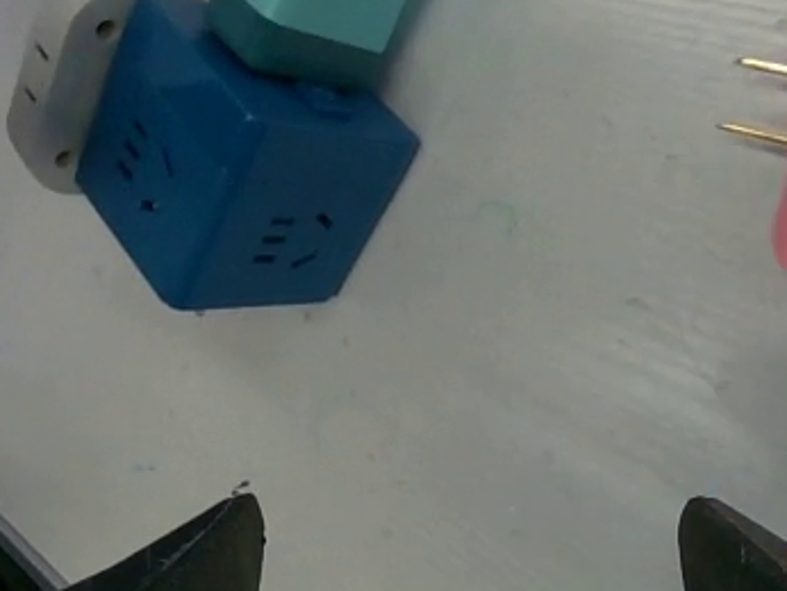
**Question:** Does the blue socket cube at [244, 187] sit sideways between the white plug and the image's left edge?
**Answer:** No.

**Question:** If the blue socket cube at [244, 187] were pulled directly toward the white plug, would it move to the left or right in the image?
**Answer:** Left.

